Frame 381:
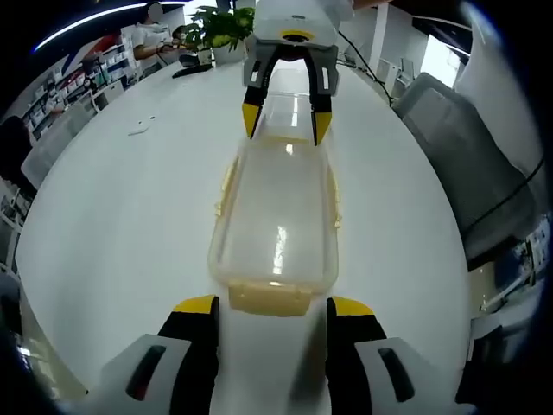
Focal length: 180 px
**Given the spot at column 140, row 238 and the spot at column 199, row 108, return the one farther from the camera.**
spot at column 199, row 108

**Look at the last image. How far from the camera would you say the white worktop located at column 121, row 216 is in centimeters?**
17.2

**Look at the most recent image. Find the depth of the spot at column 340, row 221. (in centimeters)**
17.5

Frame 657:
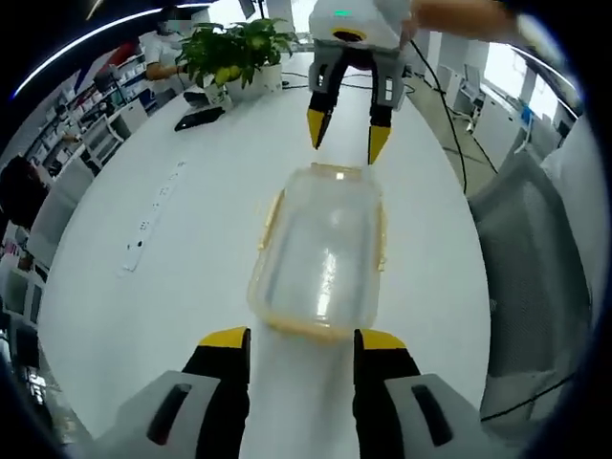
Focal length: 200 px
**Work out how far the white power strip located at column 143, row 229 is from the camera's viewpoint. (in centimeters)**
29.5

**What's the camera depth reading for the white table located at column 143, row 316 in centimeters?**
21.5

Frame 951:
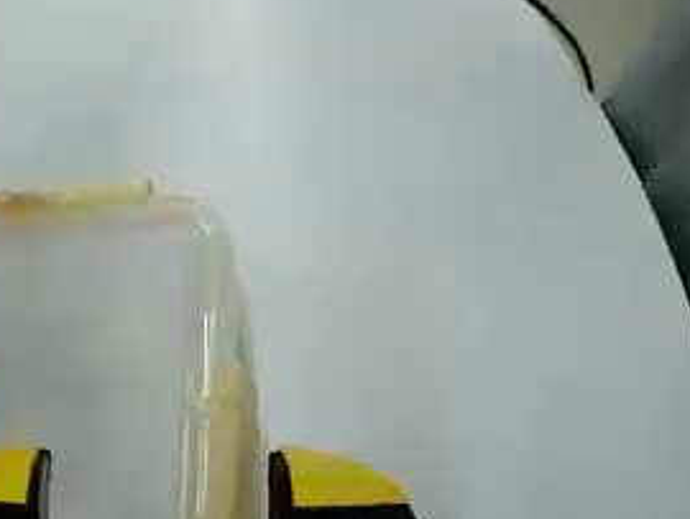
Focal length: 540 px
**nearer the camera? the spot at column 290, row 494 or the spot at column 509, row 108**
spot at column 290, row 494

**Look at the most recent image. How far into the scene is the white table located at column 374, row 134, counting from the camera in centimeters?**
25.7

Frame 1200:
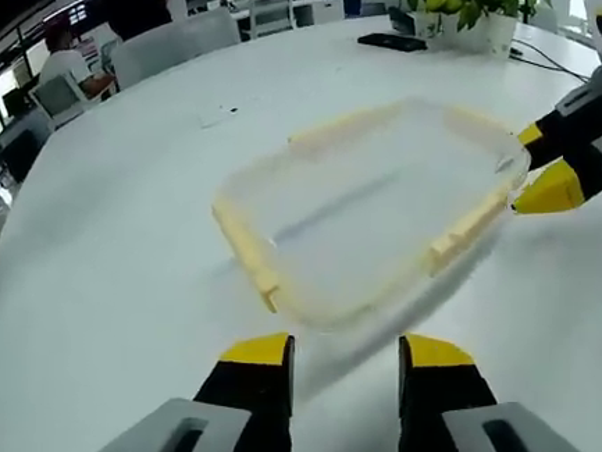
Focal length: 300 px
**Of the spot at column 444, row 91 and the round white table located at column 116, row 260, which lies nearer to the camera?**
round white table located at column 116, row 260

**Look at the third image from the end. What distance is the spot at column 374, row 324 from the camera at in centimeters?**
20.5

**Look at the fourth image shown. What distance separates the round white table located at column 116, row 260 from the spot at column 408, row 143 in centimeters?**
30.9

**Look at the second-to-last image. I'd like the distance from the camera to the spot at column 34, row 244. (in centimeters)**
21.9

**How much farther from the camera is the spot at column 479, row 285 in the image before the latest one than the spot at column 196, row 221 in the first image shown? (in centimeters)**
5.1

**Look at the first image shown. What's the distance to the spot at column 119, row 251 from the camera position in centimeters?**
14.9

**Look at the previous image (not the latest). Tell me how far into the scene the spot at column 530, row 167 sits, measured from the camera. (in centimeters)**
25.2

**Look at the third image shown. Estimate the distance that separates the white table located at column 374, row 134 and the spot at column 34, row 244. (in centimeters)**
17.0

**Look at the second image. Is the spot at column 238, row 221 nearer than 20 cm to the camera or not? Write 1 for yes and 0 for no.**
0

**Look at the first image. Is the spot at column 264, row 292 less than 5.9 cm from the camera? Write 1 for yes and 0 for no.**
0

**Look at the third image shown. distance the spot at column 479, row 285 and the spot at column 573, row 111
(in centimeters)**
12.3

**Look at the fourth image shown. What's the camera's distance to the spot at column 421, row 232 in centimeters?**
20.0

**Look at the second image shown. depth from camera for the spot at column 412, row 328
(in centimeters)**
19.6

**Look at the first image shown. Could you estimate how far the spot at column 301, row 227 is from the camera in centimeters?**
17.1

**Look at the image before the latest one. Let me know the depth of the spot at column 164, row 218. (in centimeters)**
23.0

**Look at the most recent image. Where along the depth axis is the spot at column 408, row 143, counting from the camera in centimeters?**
27.9

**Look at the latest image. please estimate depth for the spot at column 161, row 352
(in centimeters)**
16.8

